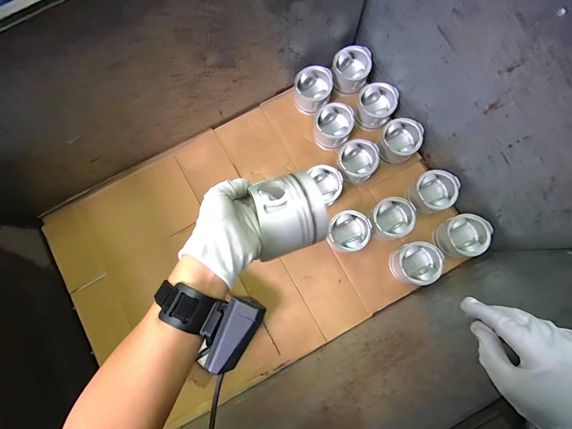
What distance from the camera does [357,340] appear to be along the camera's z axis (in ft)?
2.078

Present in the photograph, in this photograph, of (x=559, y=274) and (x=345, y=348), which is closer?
(x=559, y=274)

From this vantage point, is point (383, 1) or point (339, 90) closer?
point (383, 1)

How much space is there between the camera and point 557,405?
0.247 meters

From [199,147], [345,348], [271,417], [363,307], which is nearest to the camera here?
[271,417]

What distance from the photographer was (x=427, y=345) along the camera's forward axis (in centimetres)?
46.1

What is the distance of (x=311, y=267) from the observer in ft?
2.484

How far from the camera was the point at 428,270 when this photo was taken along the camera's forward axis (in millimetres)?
680

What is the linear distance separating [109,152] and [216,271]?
0.669 m

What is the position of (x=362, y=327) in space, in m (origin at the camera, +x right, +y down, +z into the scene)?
(0.189, 0.278, 0.695)

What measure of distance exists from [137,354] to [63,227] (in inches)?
29.31

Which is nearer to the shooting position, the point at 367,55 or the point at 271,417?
the point at 271,417

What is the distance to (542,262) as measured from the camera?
502mm

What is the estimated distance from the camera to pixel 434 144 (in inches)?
28.15

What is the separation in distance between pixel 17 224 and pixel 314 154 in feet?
2.650

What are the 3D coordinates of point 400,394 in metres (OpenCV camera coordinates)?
(0.152, 0.240, 0.375)

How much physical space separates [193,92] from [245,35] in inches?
7.20

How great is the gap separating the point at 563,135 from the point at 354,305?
1.755ft

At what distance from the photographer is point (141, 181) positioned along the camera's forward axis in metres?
0.820

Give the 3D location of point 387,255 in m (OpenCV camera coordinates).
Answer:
(0.268, 0.110, 0.747)

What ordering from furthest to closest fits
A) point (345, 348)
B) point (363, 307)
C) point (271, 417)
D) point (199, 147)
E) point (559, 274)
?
point (199, 147) > point (363, 307) > point (345, 348) > point (271, 417) > point (559, 274)

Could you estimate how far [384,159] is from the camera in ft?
2.488

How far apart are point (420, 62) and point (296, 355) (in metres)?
0.753
